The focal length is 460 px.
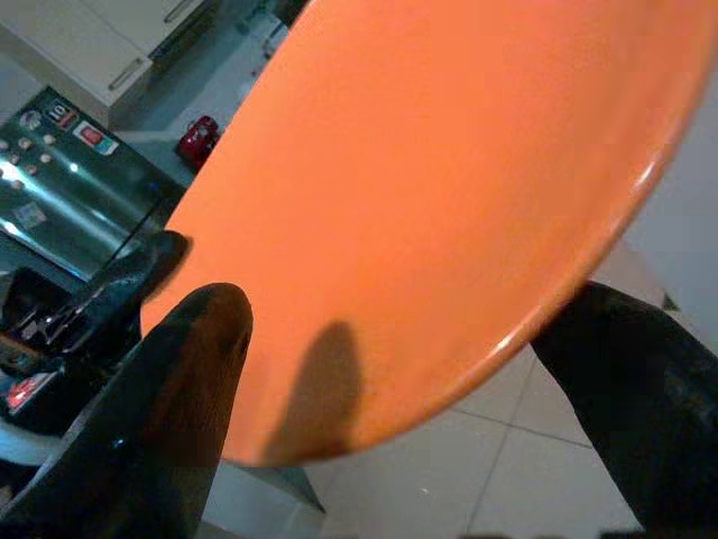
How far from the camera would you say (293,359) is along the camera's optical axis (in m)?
0.119

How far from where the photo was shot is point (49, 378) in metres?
0.171

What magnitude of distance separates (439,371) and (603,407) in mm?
28

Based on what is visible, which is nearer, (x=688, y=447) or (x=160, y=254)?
(x=688, y=447)

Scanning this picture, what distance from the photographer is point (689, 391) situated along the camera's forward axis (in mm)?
61

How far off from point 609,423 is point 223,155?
22.7 cm

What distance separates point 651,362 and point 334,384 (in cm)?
6.2

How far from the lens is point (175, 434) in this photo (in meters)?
0.064

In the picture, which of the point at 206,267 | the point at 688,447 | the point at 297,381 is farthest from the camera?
the point at 206,267

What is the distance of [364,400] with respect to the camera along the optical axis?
0.091 meters

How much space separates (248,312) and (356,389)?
0.028 meters

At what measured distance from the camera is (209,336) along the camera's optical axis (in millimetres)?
78

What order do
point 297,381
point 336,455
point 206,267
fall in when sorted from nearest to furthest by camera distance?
1. point 336,455
2. point 297,381
3. point 206,267

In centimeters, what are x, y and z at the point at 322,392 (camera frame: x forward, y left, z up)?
(10.2, 0.8, -3.0)

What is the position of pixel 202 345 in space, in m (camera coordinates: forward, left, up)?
(0.076, 0.026, -0.014)

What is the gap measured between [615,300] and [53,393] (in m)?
0.191

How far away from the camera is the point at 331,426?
93 millimetres

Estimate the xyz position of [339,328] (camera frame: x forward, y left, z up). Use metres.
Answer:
(0.114, 0.005, -0.017)

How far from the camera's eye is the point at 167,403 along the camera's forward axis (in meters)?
0.063

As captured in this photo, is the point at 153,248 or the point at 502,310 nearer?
the point at 502,310

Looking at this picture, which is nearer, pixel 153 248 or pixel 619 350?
pixel 619 350

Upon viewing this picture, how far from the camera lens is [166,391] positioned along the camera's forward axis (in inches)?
2.54

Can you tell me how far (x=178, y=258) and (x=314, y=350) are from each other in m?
0.126
